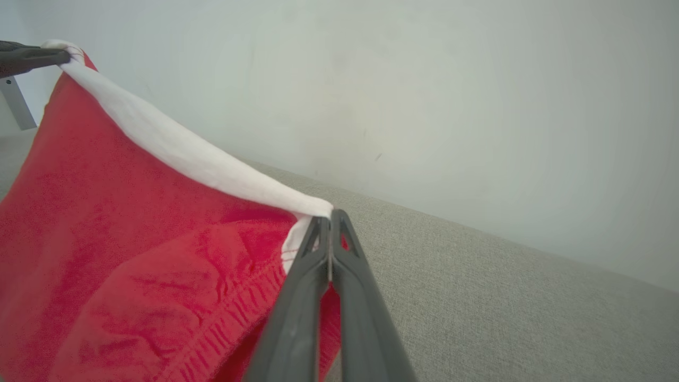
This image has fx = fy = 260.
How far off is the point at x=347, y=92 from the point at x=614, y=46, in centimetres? ~36.0cm
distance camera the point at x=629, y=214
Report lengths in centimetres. ~36.8cm
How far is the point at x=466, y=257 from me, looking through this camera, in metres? ~0.263m
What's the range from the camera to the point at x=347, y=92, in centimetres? ~45.4cm
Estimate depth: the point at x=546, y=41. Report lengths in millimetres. ~322mm
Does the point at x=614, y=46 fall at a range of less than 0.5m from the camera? yes
